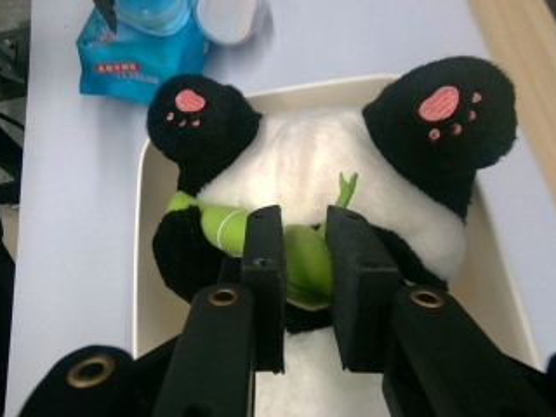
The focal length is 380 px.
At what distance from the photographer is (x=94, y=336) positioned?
336mm

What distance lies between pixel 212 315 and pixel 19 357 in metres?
0.37

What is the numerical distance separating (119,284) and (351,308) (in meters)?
0.32

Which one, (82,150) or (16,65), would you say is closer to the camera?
(82,150)

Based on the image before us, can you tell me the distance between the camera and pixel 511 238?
1.078ft

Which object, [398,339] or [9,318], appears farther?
[9,318]

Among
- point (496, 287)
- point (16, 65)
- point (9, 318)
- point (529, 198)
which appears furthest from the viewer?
point (16, 65)

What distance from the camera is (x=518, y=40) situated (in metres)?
0.41

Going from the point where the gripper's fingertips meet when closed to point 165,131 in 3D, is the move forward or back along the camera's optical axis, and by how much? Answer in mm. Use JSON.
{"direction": "forward", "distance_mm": 36}

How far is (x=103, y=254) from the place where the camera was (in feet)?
1.18

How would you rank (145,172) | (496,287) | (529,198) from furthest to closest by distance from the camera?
1. (529,198)
2. (145,172)
3. (496,287)

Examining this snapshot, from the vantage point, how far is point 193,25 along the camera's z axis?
1.198 ft

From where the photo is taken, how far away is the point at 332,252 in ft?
0.32

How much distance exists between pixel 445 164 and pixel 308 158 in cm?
4.9

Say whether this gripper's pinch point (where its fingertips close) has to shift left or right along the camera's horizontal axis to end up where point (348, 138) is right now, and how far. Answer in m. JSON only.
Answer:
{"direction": "right", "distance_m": 0.022}

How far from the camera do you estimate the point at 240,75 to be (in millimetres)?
409

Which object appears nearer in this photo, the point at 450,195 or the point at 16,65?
the point at 450,195

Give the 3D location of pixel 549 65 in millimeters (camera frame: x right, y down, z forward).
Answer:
(283, -150, 401)

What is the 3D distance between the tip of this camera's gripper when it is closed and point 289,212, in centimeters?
2.4

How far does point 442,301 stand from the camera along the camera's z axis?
70mm

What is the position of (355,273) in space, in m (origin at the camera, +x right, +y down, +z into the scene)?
(0.015, 0.013, 0.076)

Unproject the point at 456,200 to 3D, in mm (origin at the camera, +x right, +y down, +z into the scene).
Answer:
(66, -3, 143)

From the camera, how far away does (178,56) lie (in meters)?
0.35

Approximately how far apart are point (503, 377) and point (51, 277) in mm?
398

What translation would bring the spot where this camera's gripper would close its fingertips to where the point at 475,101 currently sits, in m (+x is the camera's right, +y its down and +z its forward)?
(0.061, -0.042, 0.015)

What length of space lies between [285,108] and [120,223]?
223mm

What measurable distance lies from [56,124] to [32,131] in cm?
2.9
